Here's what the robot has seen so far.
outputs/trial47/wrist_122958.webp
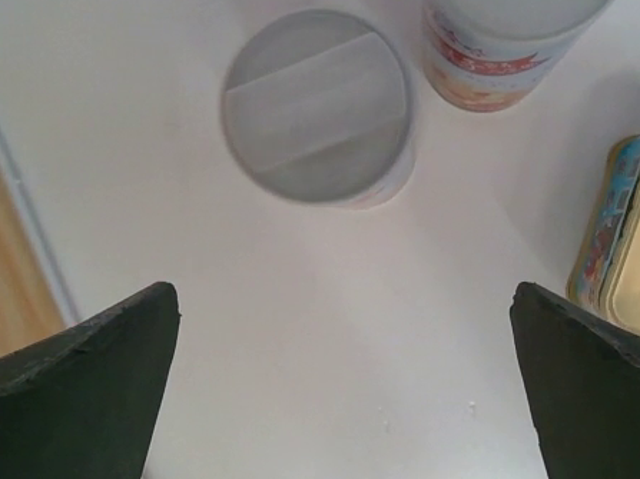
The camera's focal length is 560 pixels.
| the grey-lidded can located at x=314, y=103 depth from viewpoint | 18.3 centimeters |
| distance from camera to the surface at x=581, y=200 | 28.2 centimeters |
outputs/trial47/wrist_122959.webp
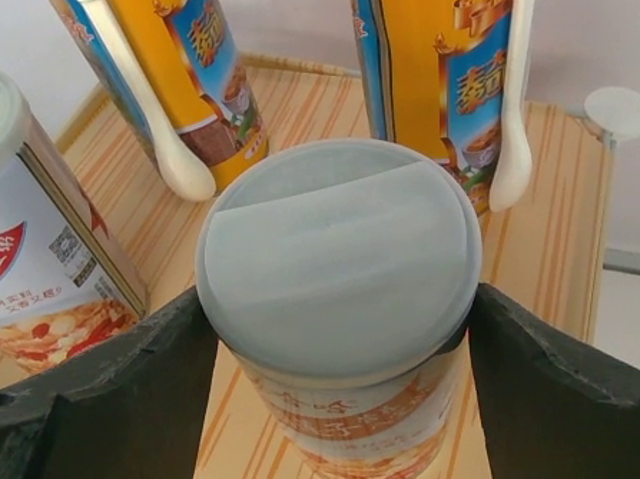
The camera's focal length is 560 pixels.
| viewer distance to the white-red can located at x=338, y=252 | 12.8 centimeters |
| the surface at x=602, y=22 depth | 39.6 centimeters |
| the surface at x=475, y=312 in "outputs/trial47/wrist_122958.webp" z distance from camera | 29.3 centimeters |
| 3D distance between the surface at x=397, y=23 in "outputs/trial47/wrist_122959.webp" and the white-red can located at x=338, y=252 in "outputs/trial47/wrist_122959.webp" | 9.6 centimeters |
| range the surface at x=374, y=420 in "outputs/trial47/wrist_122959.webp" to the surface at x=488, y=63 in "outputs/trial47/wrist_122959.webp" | 12.9 centimeters |
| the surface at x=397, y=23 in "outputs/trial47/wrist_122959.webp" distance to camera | 18.3 centimeters |
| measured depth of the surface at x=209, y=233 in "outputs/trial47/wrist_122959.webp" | 13.5 centimeters |
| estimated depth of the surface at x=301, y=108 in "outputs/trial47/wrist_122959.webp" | 33.3 centimeters |
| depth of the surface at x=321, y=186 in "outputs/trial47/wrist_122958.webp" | 18.5 centimeters |
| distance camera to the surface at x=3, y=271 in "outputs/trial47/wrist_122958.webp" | 29.9 centimeters |
